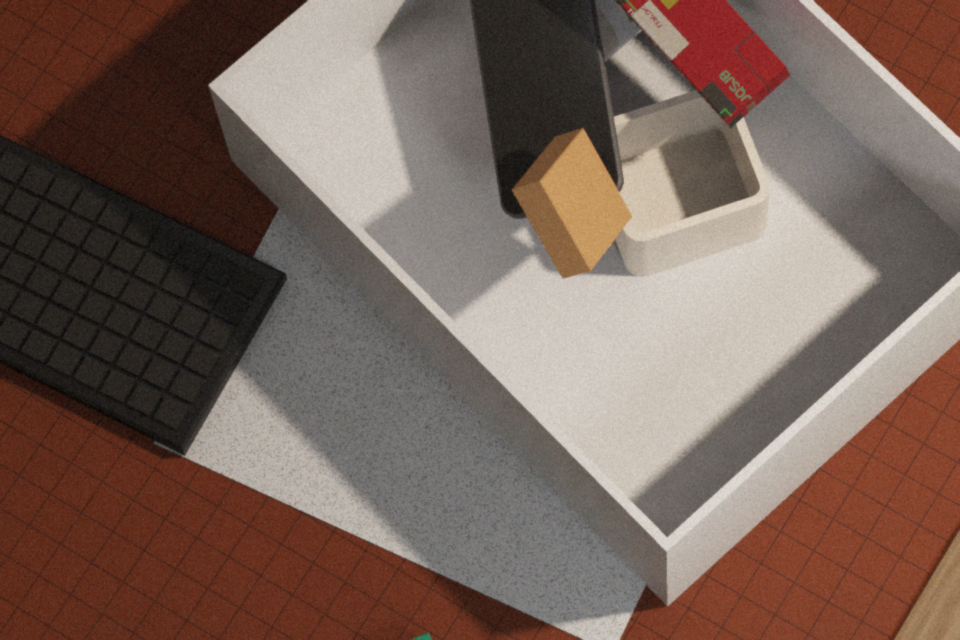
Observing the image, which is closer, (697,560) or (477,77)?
(697,560)

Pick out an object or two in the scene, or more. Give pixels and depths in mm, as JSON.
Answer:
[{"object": "bin", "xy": [687, 184], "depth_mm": 2239}]

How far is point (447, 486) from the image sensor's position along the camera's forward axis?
2186 mm

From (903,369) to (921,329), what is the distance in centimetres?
5.2

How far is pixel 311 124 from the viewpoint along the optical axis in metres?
2.27

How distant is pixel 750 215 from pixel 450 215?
193 millimetres

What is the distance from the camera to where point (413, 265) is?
2.23 meters

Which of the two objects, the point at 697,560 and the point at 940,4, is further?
the point at 940,4

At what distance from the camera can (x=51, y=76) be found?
2.29 m

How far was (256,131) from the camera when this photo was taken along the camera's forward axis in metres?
2.14

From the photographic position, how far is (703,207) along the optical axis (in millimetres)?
2233

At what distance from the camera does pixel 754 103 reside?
215.9cm

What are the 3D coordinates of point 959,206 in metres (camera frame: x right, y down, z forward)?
(0.292, -0.069, 2.183)

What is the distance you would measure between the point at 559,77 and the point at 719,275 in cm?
16.0

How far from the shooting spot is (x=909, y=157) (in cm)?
219.3

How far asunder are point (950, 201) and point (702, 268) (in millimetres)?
158

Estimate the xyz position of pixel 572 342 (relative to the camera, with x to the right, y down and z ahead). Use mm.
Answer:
(57, 14, 2211)
